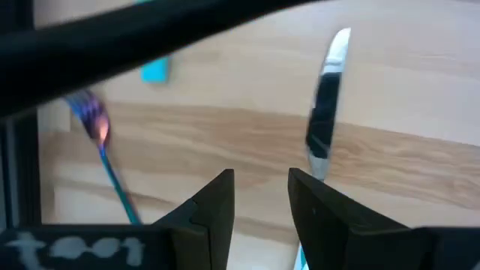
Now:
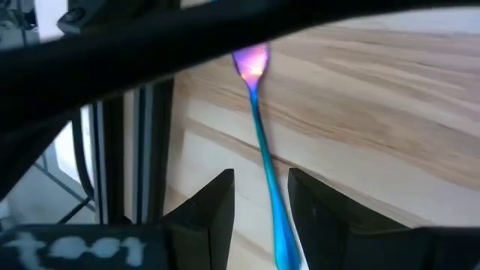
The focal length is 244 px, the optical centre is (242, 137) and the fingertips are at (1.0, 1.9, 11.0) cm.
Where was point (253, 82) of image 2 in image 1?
[101, 143]
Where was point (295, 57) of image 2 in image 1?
[128, 124]
